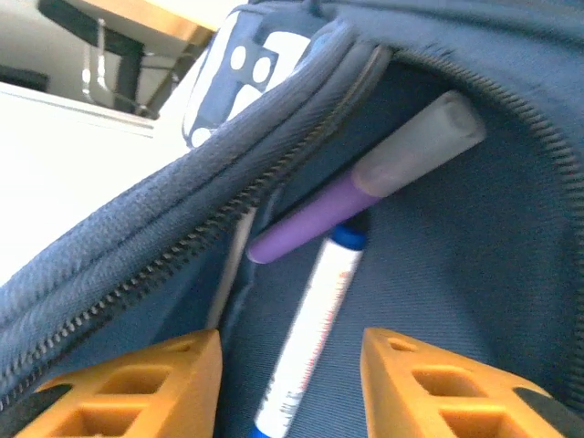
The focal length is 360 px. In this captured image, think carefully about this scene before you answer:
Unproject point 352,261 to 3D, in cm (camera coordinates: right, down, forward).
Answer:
(2.5, 1.8, 14.5)

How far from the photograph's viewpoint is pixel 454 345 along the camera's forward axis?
0.363 feet

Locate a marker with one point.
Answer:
[315, 319]

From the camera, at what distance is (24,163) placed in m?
0.567

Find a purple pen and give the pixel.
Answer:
(309,219)

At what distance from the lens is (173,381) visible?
0.066 meters

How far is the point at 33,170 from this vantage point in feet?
1.881

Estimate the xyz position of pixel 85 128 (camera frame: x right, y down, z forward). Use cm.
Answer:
(-36.5, -15.8, 63.7)

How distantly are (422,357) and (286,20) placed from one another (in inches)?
7.46

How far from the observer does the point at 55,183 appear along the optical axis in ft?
1.934

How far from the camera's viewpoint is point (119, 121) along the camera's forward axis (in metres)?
0.677

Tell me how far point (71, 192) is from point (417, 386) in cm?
67.0

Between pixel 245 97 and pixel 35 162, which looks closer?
pixel 245 97

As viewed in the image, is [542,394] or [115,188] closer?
[542,394]

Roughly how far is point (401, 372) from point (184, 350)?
0.046m

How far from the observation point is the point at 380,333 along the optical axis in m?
0.087

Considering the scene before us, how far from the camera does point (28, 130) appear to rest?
0.578 meters

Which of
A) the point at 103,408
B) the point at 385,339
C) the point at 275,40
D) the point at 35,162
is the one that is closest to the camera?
the point at 103,408

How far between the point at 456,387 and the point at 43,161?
0.685 metres
